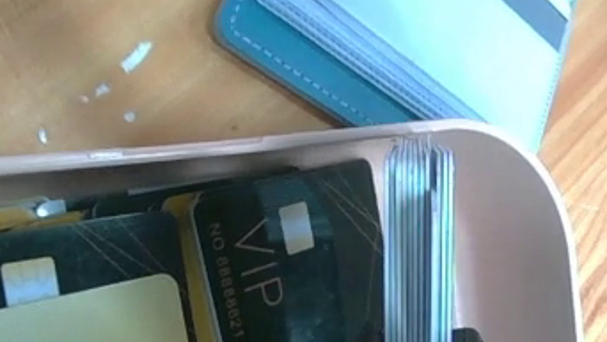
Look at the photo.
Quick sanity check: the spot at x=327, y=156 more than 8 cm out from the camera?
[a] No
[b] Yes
[b]

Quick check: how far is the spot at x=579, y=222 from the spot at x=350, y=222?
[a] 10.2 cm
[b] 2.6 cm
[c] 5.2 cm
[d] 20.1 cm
[a]

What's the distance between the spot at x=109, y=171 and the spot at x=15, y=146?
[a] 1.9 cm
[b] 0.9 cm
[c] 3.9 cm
[c]

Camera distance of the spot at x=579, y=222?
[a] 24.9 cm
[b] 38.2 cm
[a]

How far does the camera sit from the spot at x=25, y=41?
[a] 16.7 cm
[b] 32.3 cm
[a]

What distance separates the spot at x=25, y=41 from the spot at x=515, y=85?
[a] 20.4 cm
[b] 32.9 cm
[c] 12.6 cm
[c]

